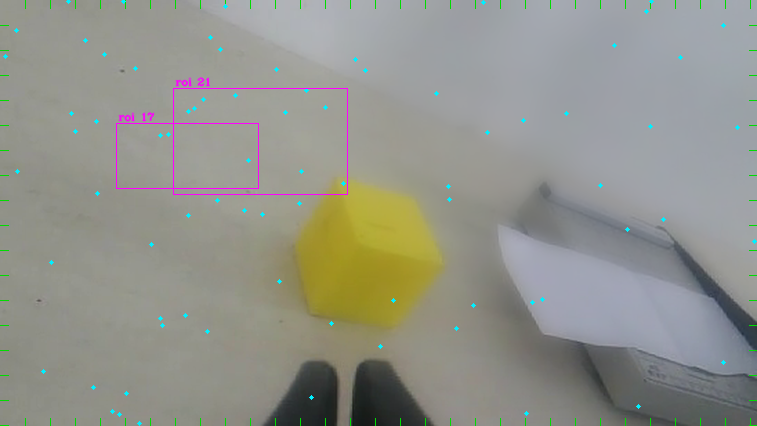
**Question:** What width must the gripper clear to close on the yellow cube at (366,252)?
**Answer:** 91 millimeters

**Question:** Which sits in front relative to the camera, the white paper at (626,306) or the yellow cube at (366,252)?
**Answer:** The yellow cube

